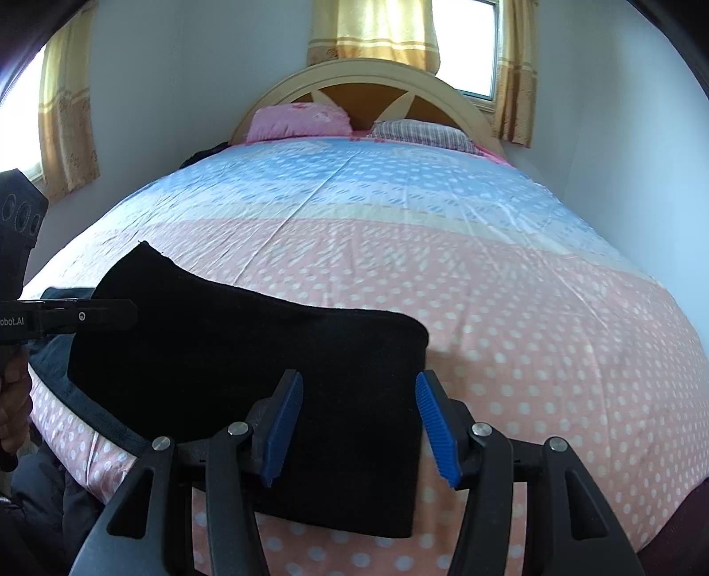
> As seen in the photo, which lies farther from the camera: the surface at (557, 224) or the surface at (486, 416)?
For the surface at (557, 224) versus the surface at (486, 416), the deeper object is the surface at (557, 224).
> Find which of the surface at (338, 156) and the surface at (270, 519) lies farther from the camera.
Of the surface at (338, 156) and the surface at (270, 519), the one with the larger depth is the surface at (338, 156).
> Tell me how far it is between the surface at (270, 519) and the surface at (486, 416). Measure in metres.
The distance from the surface at (270, 519) to the surface at (486, 416) is 0.158m.
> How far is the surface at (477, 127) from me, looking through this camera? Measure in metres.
As far as I can tell, the surface at (477, 127) is 1.388m from the camera.
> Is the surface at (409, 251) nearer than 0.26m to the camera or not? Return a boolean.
False
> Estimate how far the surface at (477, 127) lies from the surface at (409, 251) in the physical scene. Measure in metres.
A straight line from the surface at (409, 251) to the surface at (477, 127) would be 1.684m long.
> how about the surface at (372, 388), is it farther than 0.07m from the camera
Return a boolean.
True
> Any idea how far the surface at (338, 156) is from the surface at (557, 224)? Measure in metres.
Straight-line distance, the surface at (338, 156) to the surface at (557, 224): 0.717m.
